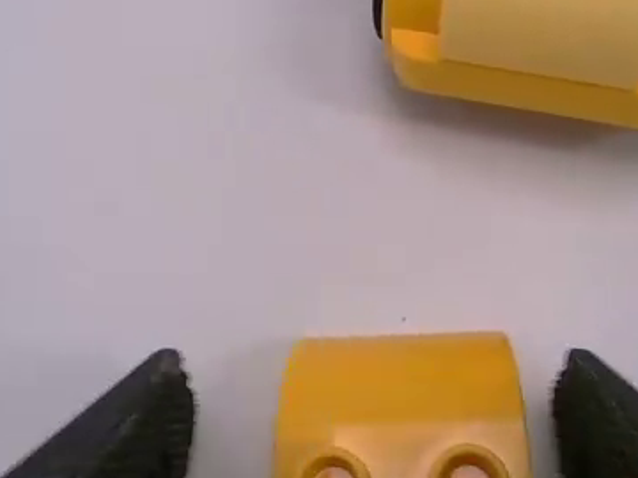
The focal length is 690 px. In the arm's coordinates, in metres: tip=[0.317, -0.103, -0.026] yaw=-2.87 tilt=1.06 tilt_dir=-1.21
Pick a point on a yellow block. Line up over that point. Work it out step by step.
Yellow block: at (403, 454)
Where the gripper would land: (367, 388)
Gap right in the picture ~ 0.006 m
Gap up in the picture ~ -0.010 m
Picture right, in the arm's axes = (cos(yaw), sin(yaw)) = (cos(-2.87), sin(-2.87)) = (-0.963, -0.268)
Picture up, in the arm's axes = (-sin(yaw), cos(yaw)) = (0.268, -0.963)
Move = gap right * picture right + gap up * picture up = 0.006 * (-0.963, -0.268) + (-0.010) * (0.268, -0.963) = (-0.008, 0.008) m
Goal = tip + move = (0.317, -0.103) + (-0.008, 0.008) = (0.309, -0.095) m
Distance to move = sqrt((-0.008)**2 + 0.008**2) = 0.011 m
Lined up already (within 0.02 m)? 0.011 < 0.02, so yes
